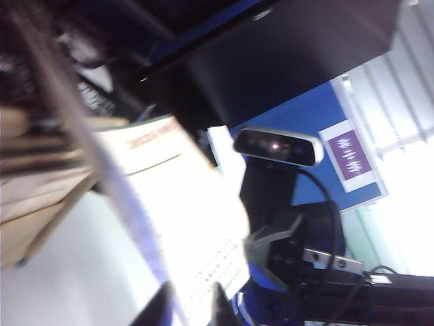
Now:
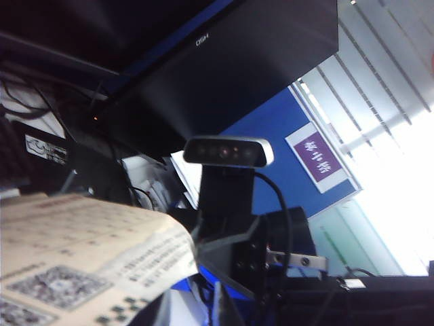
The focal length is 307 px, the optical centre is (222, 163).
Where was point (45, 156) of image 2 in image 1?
[95, 106]
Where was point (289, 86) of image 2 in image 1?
[331, 80]
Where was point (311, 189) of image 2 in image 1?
[336, 187]
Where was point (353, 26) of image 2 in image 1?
[407, 29]
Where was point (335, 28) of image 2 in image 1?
[392, 24]
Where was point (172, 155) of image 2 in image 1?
[208, 129]
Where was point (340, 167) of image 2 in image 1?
[370, 169]
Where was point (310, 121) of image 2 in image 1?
[347, 119]
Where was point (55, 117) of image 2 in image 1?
[106, 72]
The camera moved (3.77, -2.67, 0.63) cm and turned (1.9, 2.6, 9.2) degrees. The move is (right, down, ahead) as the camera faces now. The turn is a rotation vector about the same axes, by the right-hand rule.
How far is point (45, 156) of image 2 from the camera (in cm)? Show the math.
In image 1: (95, 106)
Lens distortion: small
Without the rotation = (95, 106) rotated by (-1.9, -2.6, -9.2) degrees = (72, 138)
Shift in x = 72 - 45 = 27 px
Pixels from centre = 72 - 222 = -150 px
Depth = (focal length · move right - pixels from centre · move ahead) / shift = (307 · 3.77 - (-150) · 0.63) / 27 = (1157.39 - (-94.5)) / 27 = 1251.89 / 27 = 46.4 cm
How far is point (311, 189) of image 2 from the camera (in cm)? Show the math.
In image 1: (336, 187)
Lens distortion: small
Without the rotation = (336, 187) rotated by (-1.9, -2.6, -9.2) degrees = (324, 180)
Shift in x = 324 - 311 = 13 px
Pixels from centre = 324 - 222 = 102 px
Depth = (focal length · move right - pixels from centre · move ahead) / shift = (307 · 3.77 - 102 · 0.63) / 13 = (1157.39 - 64.26) / 13 = 1093.13 / 13 = 84.1 cm
